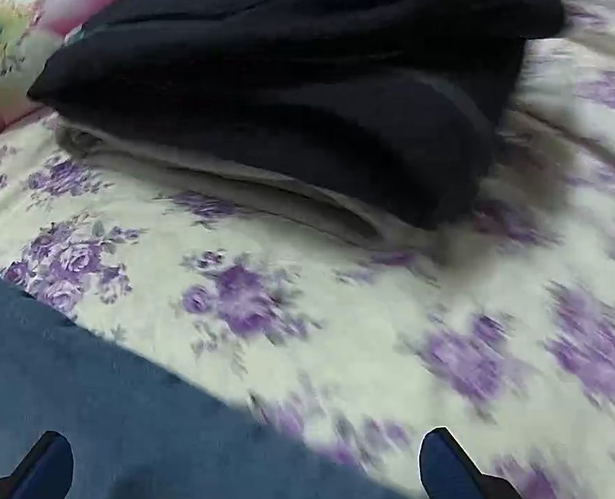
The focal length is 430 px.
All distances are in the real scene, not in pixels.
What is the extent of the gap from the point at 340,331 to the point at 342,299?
0.02m

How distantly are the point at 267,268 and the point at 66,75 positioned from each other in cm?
14.8

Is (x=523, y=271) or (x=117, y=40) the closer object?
(x=117, y=40)

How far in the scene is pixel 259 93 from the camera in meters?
0.16

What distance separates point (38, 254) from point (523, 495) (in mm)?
254

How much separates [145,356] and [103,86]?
13.4cm

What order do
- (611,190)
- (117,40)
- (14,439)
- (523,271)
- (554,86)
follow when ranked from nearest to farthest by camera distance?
(14,439) → (117,40) → (523,271) → (611,190) → (554,86)

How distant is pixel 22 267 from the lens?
0.20m

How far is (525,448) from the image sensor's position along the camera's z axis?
141 millimetres

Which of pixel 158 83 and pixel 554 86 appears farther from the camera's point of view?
pixel 554 86

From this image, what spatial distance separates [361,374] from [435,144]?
8.9 centimetres

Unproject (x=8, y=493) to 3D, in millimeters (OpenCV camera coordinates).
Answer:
(-60, 48, 62)

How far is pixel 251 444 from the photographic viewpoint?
13.8cm

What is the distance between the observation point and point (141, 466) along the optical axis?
12.5cm

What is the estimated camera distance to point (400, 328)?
178 millimetres

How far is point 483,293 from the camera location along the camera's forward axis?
19.3 centimetres

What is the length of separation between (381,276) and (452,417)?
7.2cm

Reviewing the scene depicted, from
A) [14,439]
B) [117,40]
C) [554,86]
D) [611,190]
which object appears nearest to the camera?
[14,439]

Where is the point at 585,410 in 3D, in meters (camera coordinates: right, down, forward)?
(0.125, 0.063, 0.152)

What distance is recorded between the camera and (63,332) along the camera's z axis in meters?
0.16

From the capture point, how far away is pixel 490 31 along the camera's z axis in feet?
0.42

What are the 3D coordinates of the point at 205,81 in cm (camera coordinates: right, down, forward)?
(-3.9, -6.9, 16.3)

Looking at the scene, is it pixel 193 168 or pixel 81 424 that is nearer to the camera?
pixel 81 424
